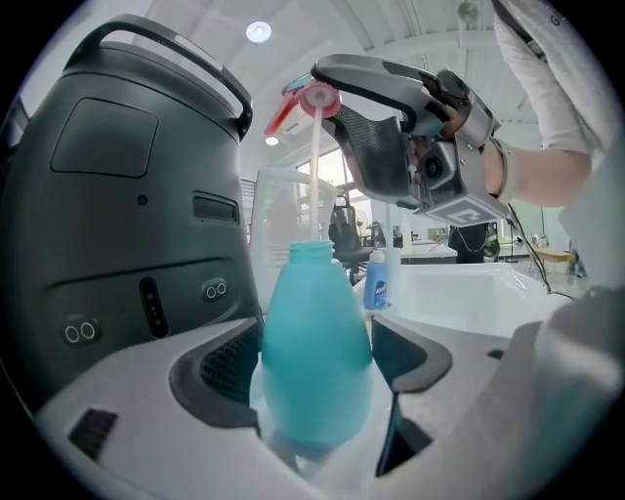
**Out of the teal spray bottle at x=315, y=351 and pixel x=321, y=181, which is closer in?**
The teal spray bottle at x=315, y=351

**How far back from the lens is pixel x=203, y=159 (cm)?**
22.8 cm

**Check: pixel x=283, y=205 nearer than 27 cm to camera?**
No

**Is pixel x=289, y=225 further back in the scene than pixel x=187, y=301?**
Yes

